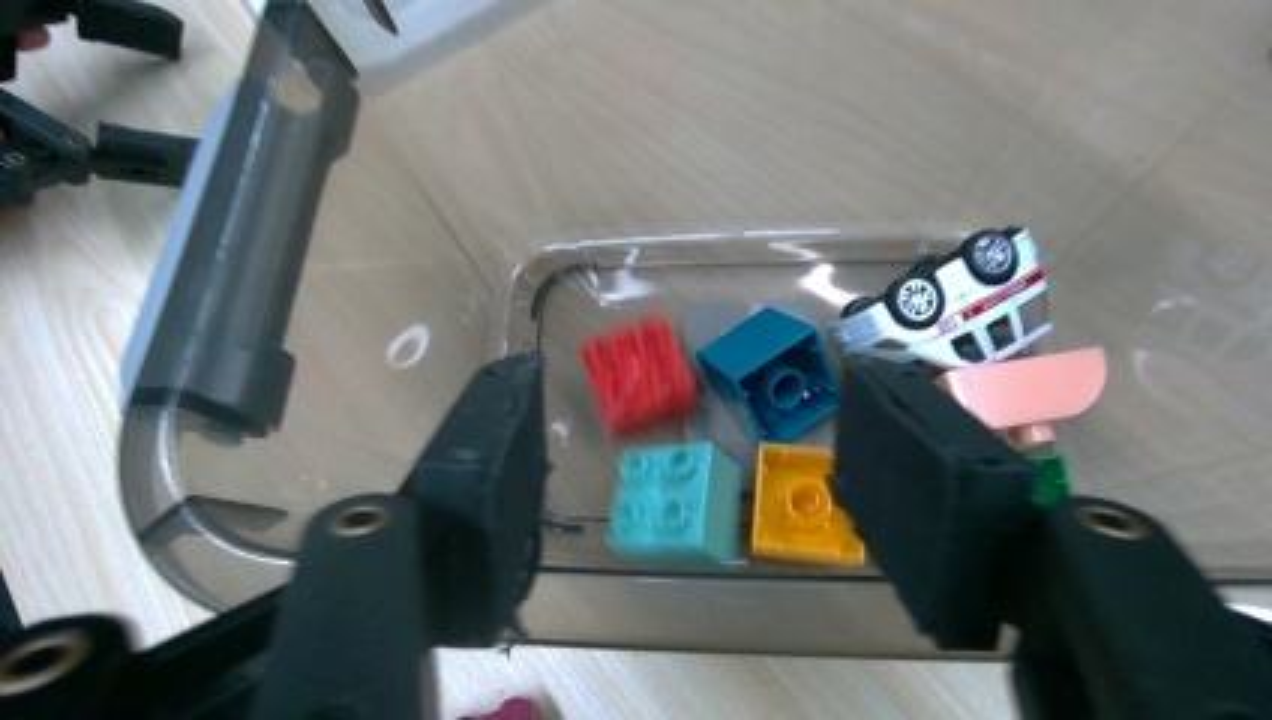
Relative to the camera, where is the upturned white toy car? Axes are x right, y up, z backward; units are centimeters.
(9.7, 1.9, -19.3)

